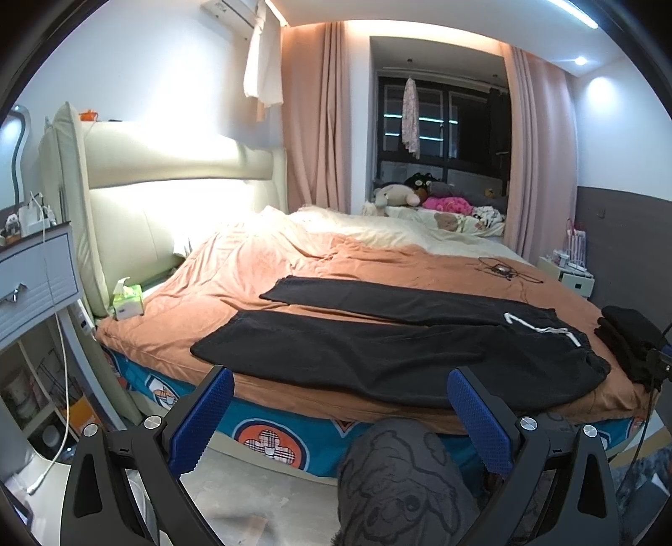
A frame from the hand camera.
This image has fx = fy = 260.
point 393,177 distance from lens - 253.8cm
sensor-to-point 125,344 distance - 43.3cm
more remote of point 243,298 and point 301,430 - point 243,298
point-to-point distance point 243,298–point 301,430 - 43.4cm
